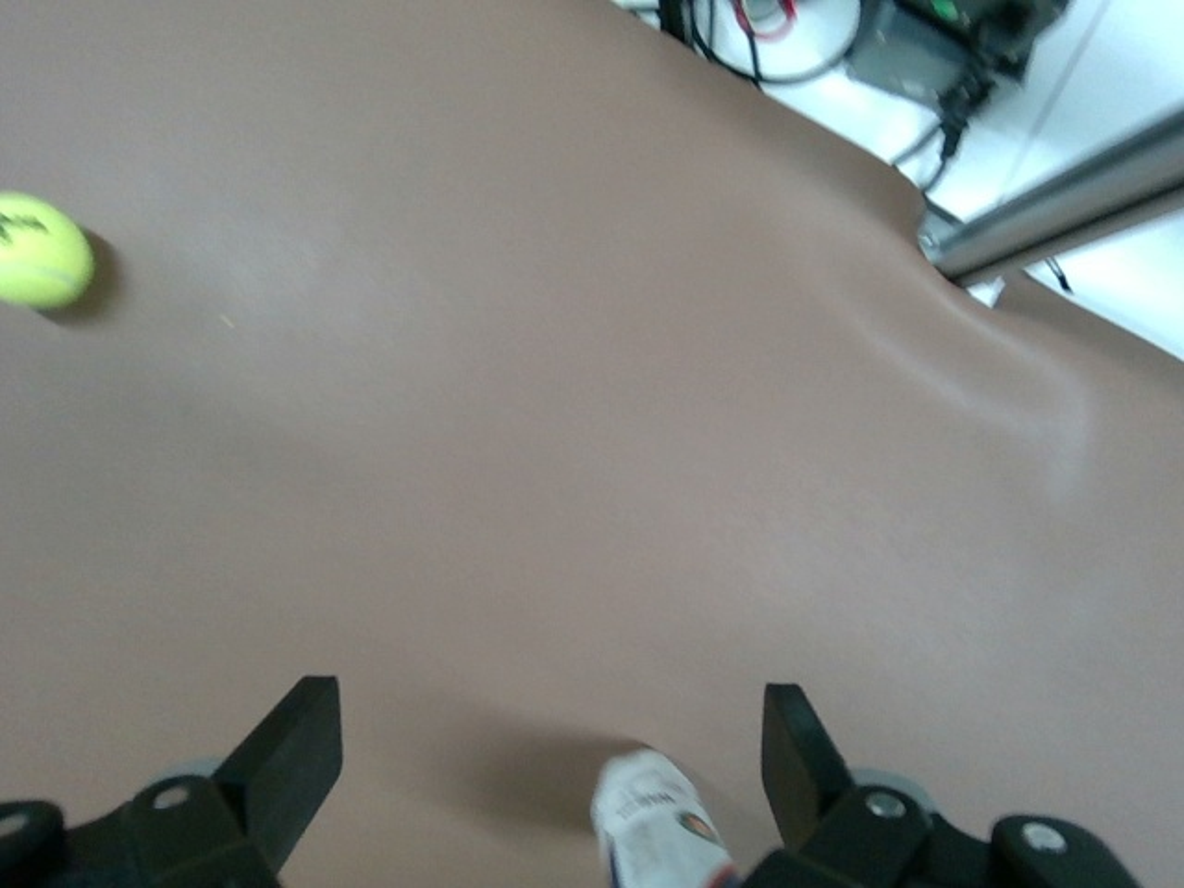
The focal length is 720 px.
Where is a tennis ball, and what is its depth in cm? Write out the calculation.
Pixel: (47, 263)
Endpoints: (46, 202), (46, 308)
Size in pixels = 308 - 202 = 106 px
Actual size ≈ 6.7 cm
Depth = focal length · actual size / size in pixels = 720 · 6.7 / 106 = 45.5 cm
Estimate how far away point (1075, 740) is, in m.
0.570
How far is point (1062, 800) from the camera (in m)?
0.569
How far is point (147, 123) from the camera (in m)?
0.507
